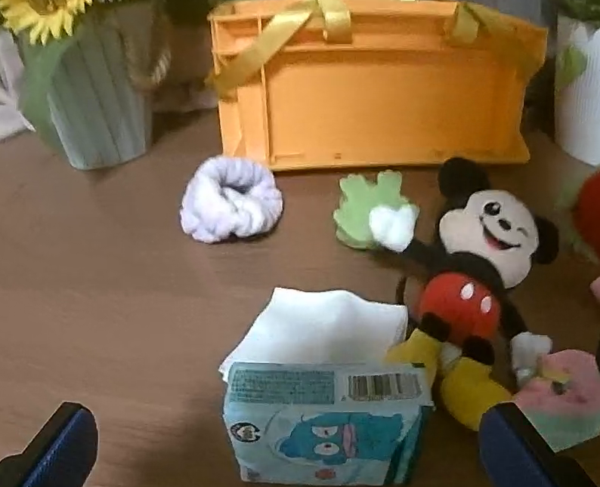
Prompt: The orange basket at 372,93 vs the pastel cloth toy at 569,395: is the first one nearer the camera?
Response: No

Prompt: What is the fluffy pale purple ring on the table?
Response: A hair scrunchie

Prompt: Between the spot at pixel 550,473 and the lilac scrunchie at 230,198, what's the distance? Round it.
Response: 26 centimeters

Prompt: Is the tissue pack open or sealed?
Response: It is open, with a white tissue sticking out of it.

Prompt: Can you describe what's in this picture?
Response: A robot gripper's view of a brown table with a winking mouse plush, a hair tie, a light blue character-printed pack, an orange crate with gold ribbon and a sunflower in a pot.

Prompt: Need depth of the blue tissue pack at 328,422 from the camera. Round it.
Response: 14 centimeters

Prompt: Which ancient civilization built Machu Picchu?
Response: Machu Picchu was built by the Inca in the 15th century.

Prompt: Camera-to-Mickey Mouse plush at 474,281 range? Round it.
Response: 22 centimeters

